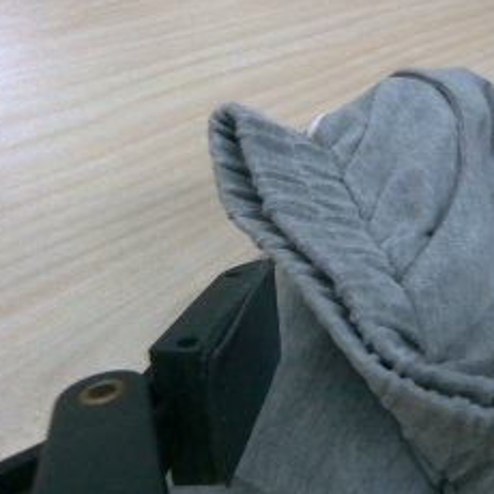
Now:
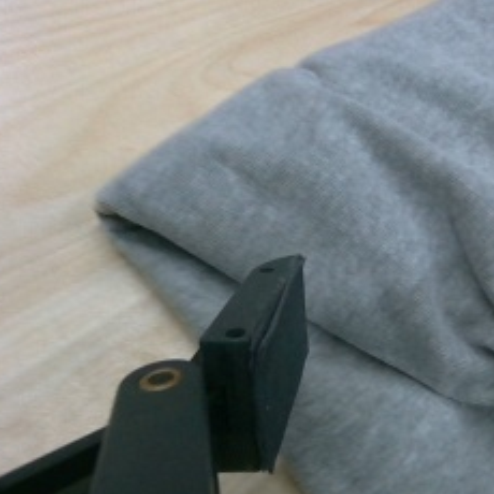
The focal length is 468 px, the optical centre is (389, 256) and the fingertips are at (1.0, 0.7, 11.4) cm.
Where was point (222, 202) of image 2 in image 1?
[270, 488]
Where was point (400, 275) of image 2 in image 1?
out of view
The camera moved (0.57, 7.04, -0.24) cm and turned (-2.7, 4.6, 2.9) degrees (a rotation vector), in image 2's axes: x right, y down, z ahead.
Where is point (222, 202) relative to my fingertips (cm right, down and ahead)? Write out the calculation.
Same point in image 1: (270, 488)
Lens distortion: small
With the camera's turn undone = (270, 488) rotated by (2.7, -4.6, -2.9) degrees = (244, 473)
Parallax in y = 473 − 202 = 271 px
Pixels from centre = 473 − 256 = 217 px
Depth = (focal length × move down − pixels from centre × move ahead) ÷ parallax = (468 × 7.04 − 217 × (-0.24)) ÷ 271 = (3294.72 − (-52.08)) ÷ 271 = 3346.8 ÷ 271 = 12.3 cm
Right of the camera = (x − centre x) × depth ÷ focal length = (222 − 389) × 12.3 ÷ 468 = -4.4 cm
Down from the camera = (y − centre y) × depth ÷ focal length = (202 − 256) × 12.3 ÷ 468 = -1.4 cm
Offset = (right, down, depth) − fingertips = (-4.4, -1.4, 12.3) − (1.0, 0.7, 11.4) = (-5.4, -2.1, 0.9) cm
Would the fingertips close on that exact spot? no
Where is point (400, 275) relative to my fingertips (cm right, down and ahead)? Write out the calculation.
Same point in image 1: out of view, so can't triangulate
Estimated depth ≈ 13.0 cm
Right of the camera = (x − centre x) × depth ÷ focal length = (400 − 389) × 13.0 ÷ 468 = 0.3 cm
Down from the camera = (y − centre y) × depth ÷ focal length = (275 − 256) × 13.0 ÷ 468 = 0.5 cm
Offset = (right, down, depth) − fingertips = (0.3, 0.5, 13.0) − (1.0, 0.7, 11.4) = (-0.7, -0.2, 1.6) cm
Would the fingertips close on that exact spot? no
